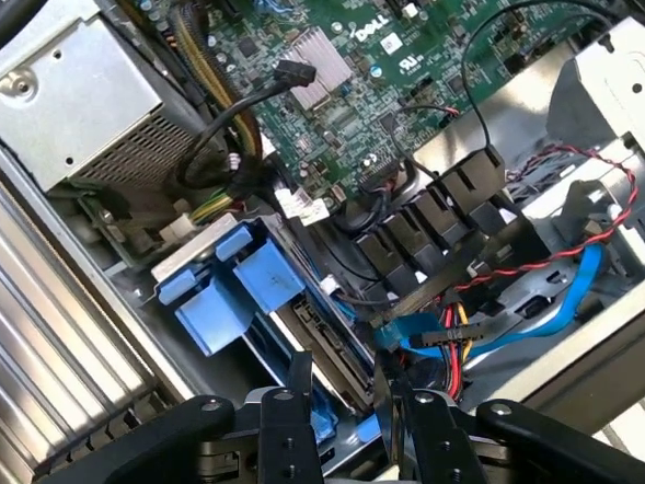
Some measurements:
> Out of the surface at (418,184) and the blue carrier at (229,289), which is closer in?
the blue carrier at (229,289)
> Estimate the true distance between the disk at (332,356) and the blue carrier at (229,289).
2.3 in
> Please verify whether the lens is less than 10 in from the disk at (332,356).
yes
> What's the camera depth reading for the surface at (217,389)?
8.2 in
